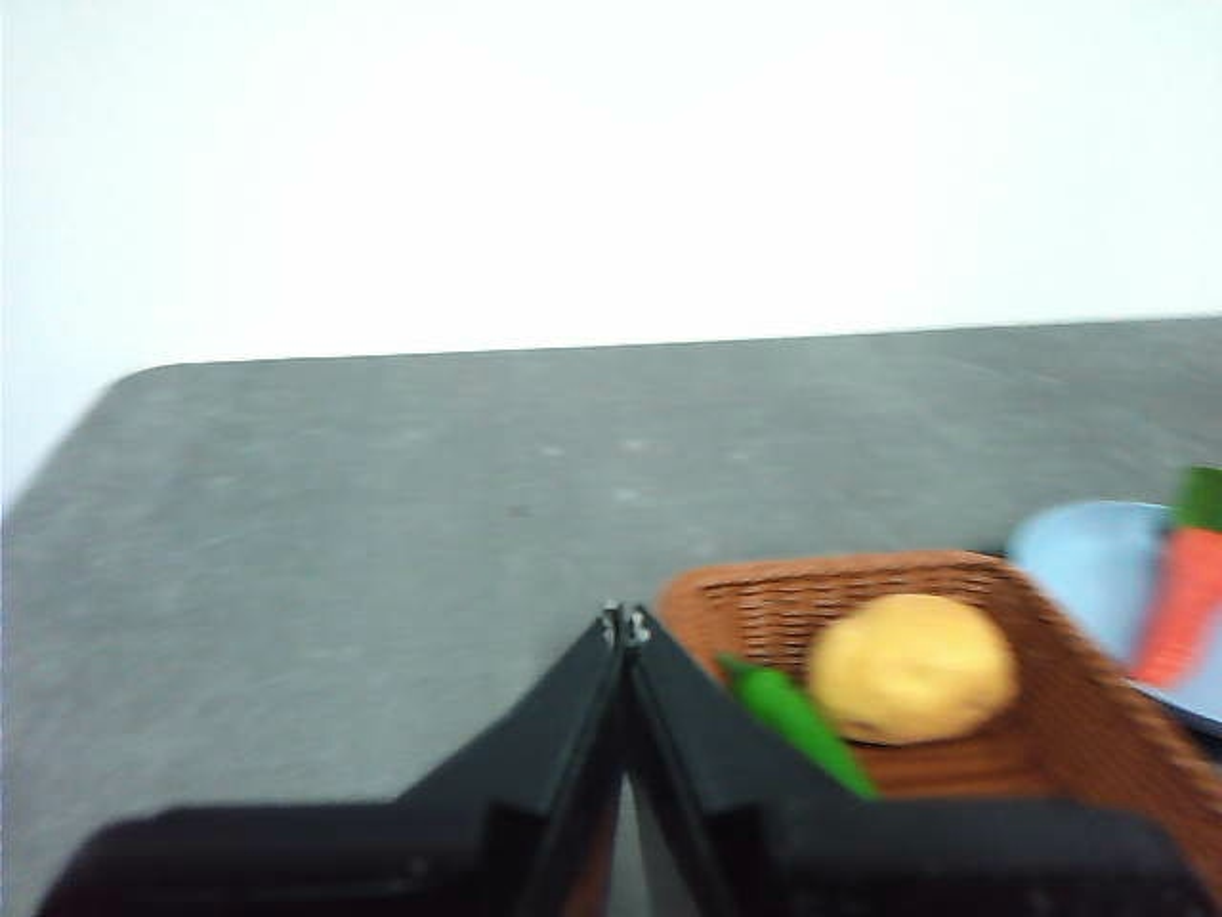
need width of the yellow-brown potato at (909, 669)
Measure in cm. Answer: Probably around 6.5 centimetres.
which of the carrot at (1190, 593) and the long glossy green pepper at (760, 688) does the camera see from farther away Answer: I'd go with the carrot.
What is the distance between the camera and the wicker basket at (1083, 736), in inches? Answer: The wicker basket at (1083, 736) sits about 14.9 inches away.
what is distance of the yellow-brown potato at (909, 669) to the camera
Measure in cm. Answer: It's 37.9 centimetres away.
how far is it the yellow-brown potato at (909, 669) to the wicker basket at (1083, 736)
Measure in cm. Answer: The distance is about 8.1 centimetres.
